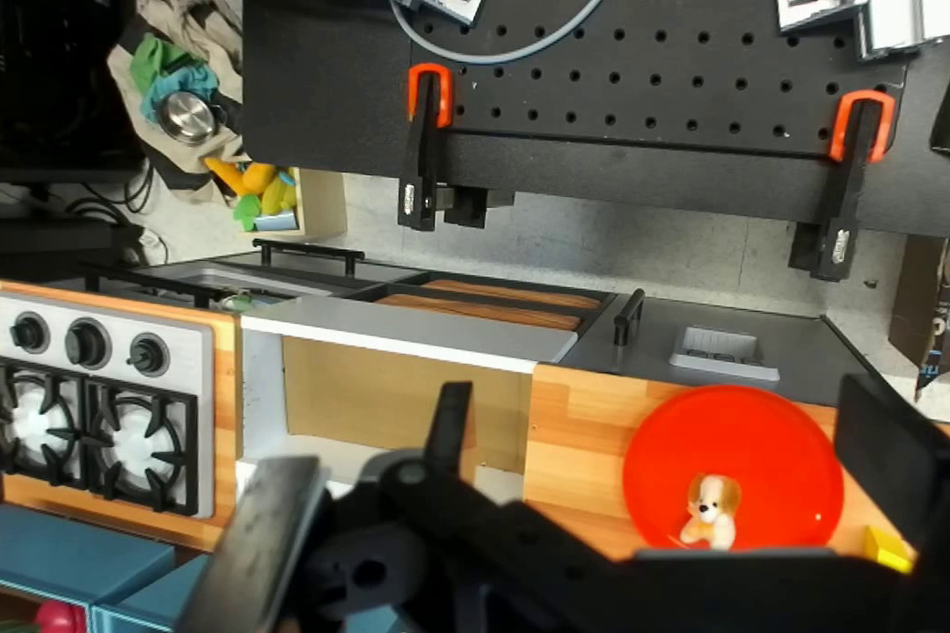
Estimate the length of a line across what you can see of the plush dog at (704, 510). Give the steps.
Physical size: about 4.0 cm
Edge pixels: (687, 507), (734, 515)
Apparent size = sqrt((734 - 687)^2 + (515 - 507)^2) = 48 px
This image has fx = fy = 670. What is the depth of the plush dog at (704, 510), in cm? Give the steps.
Distance from the camera = focal length * physical size / apparent size = 670 * 4.0 / 48 = 55.8 cm
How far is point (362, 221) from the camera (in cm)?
135.9
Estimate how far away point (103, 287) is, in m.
0.927
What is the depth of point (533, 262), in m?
1.293
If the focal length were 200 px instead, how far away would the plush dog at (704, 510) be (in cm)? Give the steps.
Distance from the camera = focal length * physical size / apparent size = 200 * 4.0 / 48 = 16.7 cm
